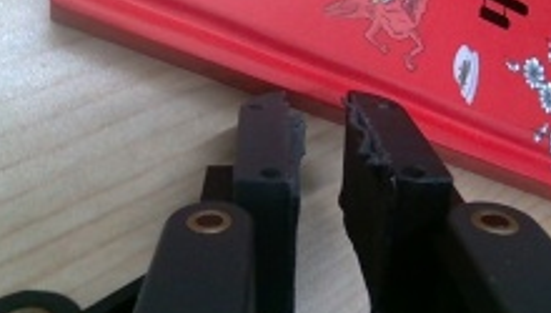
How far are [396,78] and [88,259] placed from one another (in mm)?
66

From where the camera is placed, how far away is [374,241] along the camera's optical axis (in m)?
0.078

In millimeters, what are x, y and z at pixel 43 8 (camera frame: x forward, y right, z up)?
(96, -42, 27)

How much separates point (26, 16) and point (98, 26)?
0.049ft

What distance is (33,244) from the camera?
0.301 feet

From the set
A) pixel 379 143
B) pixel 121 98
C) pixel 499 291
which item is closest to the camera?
pixel 499 291

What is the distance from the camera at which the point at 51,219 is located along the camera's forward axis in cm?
9.3

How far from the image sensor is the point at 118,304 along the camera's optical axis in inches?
2.60

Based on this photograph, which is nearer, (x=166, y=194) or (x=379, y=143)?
(x=379, y=143)

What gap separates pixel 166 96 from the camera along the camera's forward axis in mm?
104

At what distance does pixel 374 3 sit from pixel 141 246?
6.4 cm

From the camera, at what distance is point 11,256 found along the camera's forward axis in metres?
0.090

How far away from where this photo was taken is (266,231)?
7.2cm

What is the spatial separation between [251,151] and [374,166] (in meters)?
0.018

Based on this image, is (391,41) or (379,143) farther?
(391,41)

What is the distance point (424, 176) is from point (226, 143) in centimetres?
4.7

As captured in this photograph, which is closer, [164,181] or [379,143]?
[379,143]

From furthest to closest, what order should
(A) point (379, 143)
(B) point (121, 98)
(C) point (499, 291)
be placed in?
(B) point (121, 98)
(A) point (379, 143)
(C) point (499, 291)

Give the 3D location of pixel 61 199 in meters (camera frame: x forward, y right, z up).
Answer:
(0.094, -0.038, -0.007)

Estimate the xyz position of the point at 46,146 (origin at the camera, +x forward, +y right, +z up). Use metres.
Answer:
(0.094, -0.040, 0.002)

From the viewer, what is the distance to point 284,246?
7.3 cm

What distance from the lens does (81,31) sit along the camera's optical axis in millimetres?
98

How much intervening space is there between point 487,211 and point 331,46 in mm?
43
